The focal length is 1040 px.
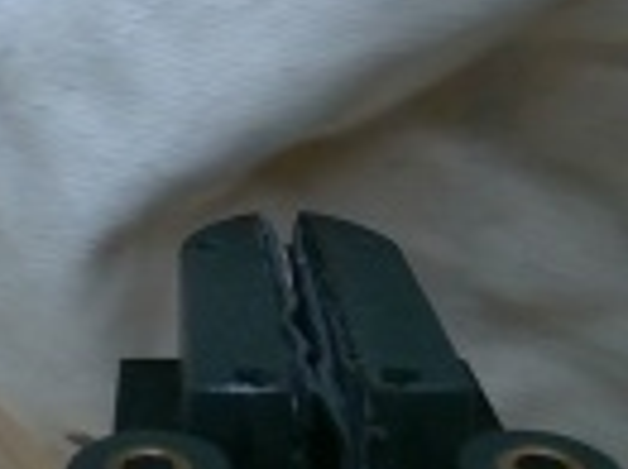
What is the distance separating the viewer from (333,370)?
8.8 cm

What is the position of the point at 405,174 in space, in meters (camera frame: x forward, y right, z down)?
(0.128, 0.010, -0.007)

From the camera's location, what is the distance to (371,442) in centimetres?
7.8

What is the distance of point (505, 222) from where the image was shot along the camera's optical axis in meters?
0.133

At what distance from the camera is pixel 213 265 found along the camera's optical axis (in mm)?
101

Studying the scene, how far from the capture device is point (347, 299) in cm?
9.2

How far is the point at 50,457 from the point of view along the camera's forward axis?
167 millimetres

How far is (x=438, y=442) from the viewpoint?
0.079 meters

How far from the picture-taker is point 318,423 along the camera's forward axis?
0.289ft

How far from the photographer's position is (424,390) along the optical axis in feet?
0.258
